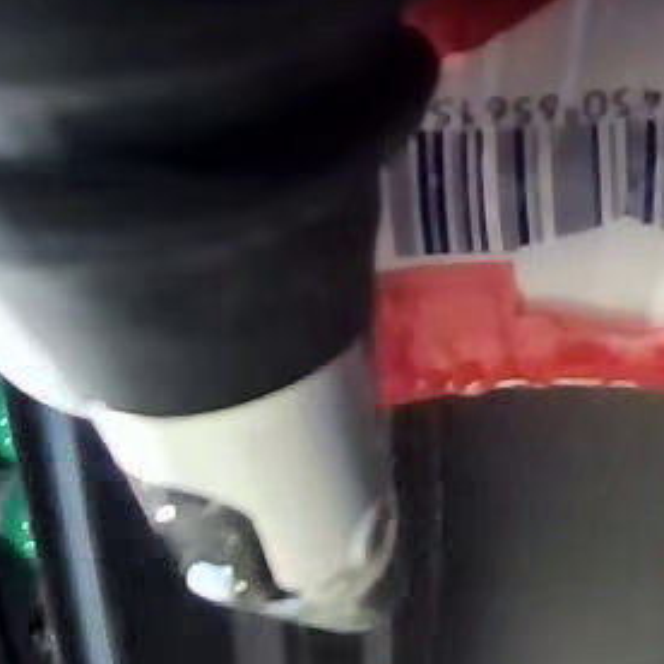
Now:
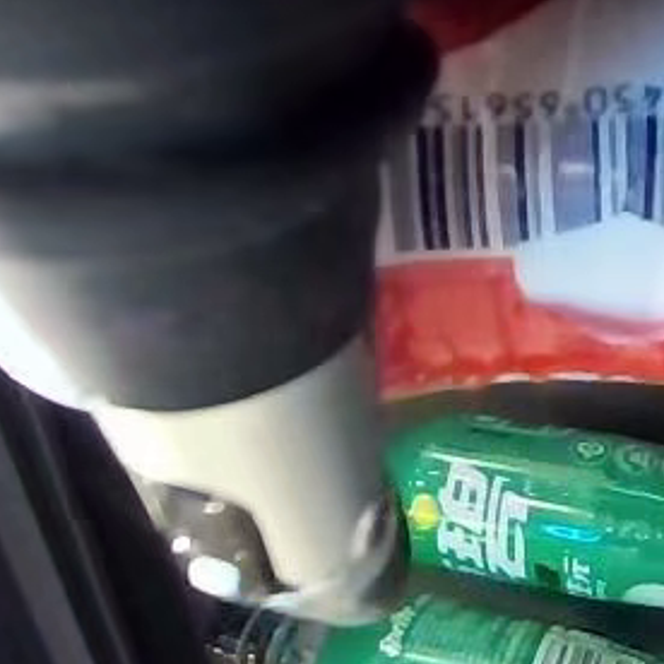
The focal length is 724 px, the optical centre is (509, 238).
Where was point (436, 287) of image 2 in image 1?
moved
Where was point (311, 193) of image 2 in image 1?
on the gripper
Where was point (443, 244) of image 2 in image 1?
moved
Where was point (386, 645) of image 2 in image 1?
hidden
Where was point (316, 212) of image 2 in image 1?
on the gripper
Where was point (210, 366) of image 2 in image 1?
on the gripper
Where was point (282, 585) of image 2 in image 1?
on the gripper
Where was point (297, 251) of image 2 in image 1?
on the gripper
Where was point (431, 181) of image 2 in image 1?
on the gripper
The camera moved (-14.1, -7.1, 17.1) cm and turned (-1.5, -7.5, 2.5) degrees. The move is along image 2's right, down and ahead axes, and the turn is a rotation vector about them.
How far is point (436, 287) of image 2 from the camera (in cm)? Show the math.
In image 1: it moved, so can't triangulate
Depth: about 10.0 cm
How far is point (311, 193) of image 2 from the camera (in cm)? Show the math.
In image 1: it moves with the camera, so can't triangulate
Depth: about 6.3 cm
